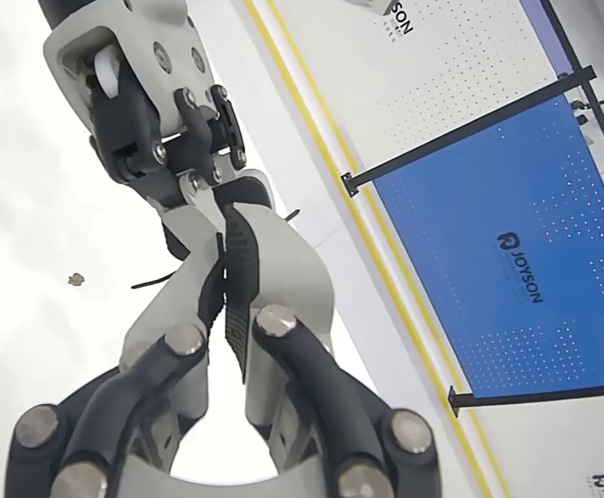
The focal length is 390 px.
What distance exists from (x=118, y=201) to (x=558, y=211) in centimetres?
197.1

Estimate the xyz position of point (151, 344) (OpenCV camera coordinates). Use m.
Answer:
(-0.032, 0.021, 0.081)

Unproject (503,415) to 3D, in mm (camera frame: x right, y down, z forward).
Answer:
(1108, 945, 2453)

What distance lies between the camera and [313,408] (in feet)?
0.23

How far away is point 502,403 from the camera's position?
2408 millimetres

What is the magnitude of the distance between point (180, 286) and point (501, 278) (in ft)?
7.32

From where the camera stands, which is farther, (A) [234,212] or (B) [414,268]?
(B) [414,268]

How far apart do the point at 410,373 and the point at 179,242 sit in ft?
7.22

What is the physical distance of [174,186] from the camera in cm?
15.1

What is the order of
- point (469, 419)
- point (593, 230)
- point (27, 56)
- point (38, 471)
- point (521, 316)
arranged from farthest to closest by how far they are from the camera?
point (469, 419)
point (521, 316)
point (593, 230)
point (27, 56)
point (38, 471)

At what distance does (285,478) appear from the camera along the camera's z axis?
6.4cm

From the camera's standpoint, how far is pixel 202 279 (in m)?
0.10

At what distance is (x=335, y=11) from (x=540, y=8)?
83.3 cm

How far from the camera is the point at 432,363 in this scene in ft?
7.92

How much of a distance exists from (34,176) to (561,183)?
6.575 feet

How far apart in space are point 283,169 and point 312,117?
413 mm

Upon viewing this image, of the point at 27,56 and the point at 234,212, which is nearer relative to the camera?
the point at 234,212

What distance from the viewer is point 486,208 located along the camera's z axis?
1.95 meters

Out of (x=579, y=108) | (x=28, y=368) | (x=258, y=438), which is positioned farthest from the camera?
(x=579, y=108)

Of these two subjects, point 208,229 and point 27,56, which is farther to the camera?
point 27,56

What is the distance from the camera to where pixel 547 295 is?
6.757 feet

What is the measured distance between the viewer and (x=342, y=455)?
0.07 m

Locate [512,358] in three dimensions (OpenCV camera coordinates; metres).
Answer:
(1.083, 0.587, 2.285)
